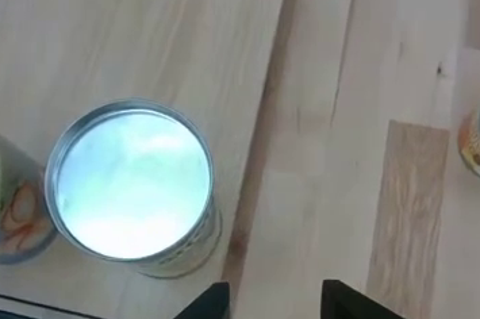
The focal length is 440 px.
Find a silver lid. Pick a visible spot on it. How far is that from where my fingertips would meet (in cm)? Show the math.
Where the fingertips would meet: at (275, 301), depth ≈ 11.0 cm
Silver lid: at (130, 170), depth ≈ 18.0 cm
Ahead = object depth - fingertip depth = 18.0 - 11.0 = 7.0 cm
Right of the fingertips ≈ -5.3 cm
Down from the fingertips ≈ -4.1 cm
Total distance = √(ahead² + right² + down²) = √(7.0² + (-5.3)² + (-4.1)²) = 9.7 cm
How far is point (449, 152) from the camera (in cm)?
32.9
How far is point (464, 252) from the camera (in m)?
0.313
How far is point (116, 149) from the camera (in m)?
0.182
